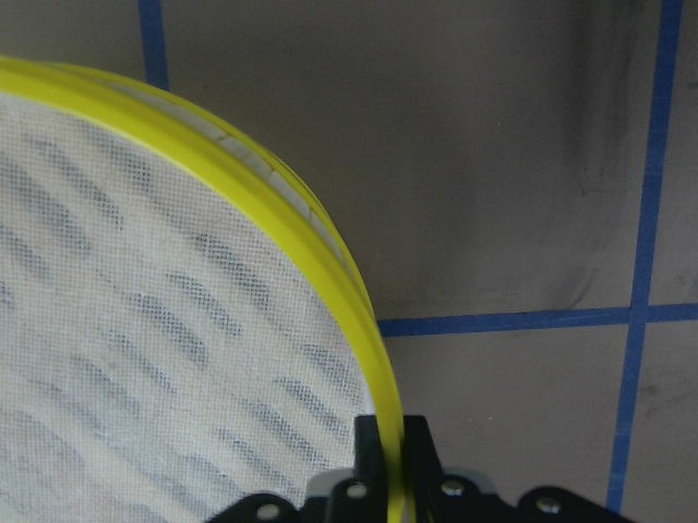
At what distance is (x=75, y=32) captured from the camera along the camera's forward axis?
221mm

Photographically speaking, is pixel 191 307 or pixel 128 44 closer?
pixel 191 307

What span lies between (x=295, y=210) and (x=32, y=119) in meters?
0.090

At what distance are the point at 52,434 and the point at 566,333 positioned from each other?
243 millimetres

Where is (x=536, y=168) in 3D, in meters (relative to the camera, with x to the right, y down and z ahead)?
(0.089, -0.044, 0.248)

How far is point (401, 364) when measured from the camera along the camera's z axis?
270mm

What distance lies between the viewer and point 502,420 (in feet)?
0.927

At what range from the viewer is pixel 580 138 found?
9.69 inches

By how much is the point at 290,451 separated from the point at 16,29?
0.706ft

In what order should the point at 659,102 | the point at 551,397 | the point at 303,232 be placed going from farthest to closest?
the point at 551,397 > the point at 659,102 > the point at 303,232

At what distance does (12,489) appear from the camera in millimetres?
188

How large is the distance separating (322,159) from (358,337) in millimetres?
124

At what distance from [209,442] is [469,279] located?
14.7cm

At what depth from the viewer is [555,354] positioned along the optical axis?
274mm

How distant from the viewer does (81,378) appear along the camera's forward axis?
0.184m

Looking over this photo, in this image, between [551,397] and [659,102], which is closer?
[659,102]

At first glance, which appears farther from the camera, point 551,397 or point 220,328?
point 551,397

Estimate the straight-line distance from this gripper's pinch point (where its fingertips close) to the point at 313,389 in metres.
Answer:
0.034

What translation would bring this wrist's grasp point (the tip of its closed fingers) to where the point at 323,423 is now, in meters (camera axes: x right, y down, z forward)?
(-0.022, -0.001, 0.020)

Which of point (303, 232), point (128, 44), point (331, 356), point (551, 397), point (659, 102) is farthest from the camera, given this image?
point (551, 397)

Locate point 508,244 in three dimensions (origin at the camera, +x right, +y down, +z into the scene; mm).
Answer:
(78, -7, 257)

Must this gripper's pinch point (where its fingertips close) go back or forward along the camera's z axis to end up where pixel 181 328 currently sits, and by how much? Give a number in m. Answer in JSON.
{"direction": "forward", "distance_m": 0.019}

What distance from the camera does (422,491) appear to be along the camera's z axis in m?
0.119

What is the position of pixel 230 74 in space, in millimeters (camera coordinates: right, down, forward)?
(-57, -84, 229)

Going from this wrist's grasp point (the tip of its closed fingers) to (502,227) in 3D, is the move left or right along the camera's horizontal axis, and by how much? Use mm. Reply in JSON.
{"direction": "right", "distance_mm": 63}

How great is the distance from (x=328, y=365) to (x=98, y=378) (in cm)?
8.6

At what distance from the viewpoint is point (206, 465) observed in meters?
0.189
